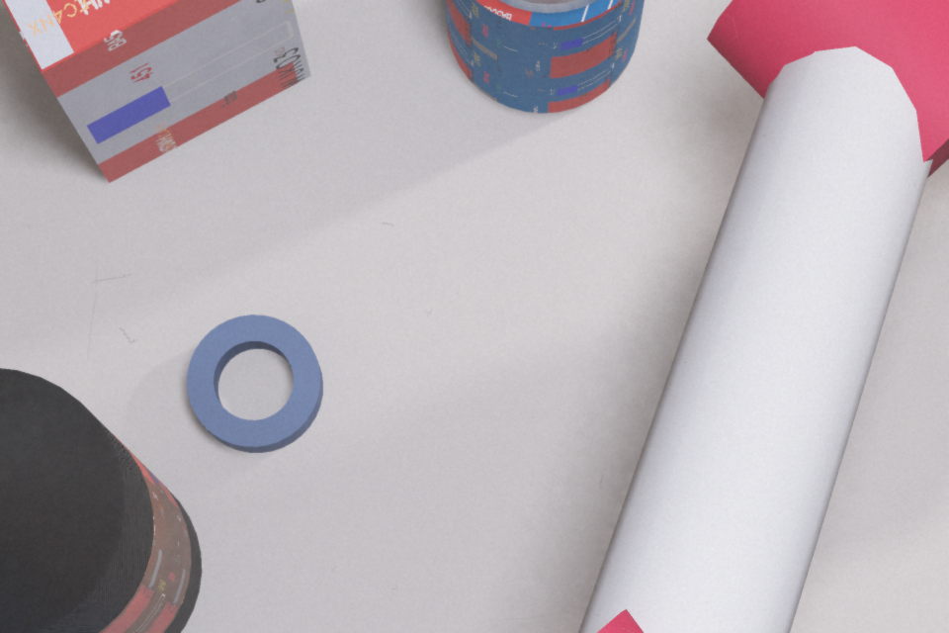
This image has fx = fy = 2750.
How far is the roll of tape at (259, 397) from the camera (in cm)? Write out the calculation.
True span ≈ 5.5 cm
Endpoints: (233, 318), (276, 449)
Apparent span = √((276 − 233)² + (449 − 318)²) = 138 px
Distance = focal length × true span / apparent span = 2750 × 5.5 / 138 = 109.6 cm
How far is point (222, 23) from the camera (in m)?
1.017
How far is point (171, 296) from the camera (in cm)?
112.4
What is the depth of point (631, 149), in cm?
113.3
